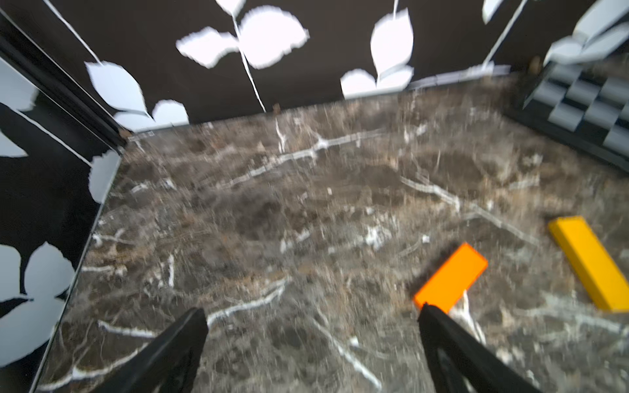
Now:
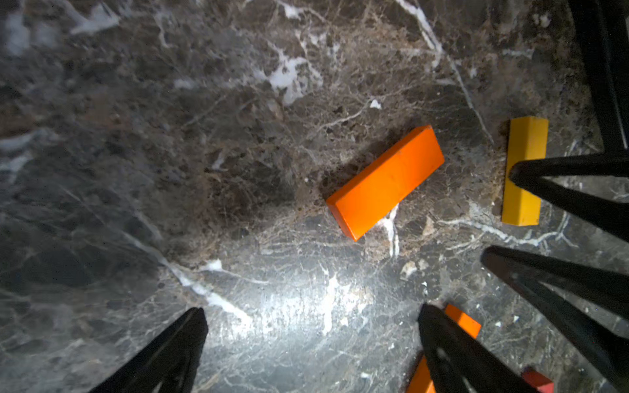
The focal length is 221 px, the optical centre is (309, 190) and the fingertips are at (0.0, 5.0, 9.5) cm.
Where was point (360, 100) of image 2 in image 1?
[415, 237]
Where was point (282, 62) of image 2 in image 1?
[369, 230]
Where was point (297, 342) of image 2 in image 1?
out of view
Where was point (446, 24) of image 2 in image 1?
[456, 185]
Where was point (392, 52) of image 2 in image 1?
[426, 210]
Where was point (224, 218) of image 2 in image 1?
[355, 311]
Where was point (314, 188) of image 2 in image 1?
[401, 291]
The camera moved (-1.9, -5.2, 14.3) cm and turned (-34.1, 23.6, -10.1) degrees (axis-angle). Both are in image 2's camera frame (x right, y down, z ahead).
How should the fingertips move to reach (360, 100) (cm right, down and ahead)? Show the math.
Match in image 1: (415, 237)
Lens distortion: small, but non-square pixels can throw off triangulation
Estimated depth ≈ 15.0 cm
Right of the camera ≈ 3.5 cm
Down from the camera ≈ -5.8 cm
From the fingertips = (right, down, depth) − fingertips = (3.5, -5.8, 15.0) − (0.0, 5.0, 9.5) = (3.5, -10.8, 5.5) cm
Would closing now pinch that exact spot? no
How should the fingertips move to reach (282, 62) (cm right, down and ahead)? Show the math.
Match in image 1: (369, 230)
Lens distortion: small, but non-square pixels can throw off triangulation
Estimated depth ≈ 13.0 cm
Right of the camera ≈ -1.6 cm
Down from the camera ≈ -7.1 cm
From the fingertips = (right, down, depth) − fingertips = (-1.6, -7.1, 13.0) − (0.0, 5.0, 9.5) = (-1.6, -12.1, 3.5) cm
Would closing now pinch that exact spot? no
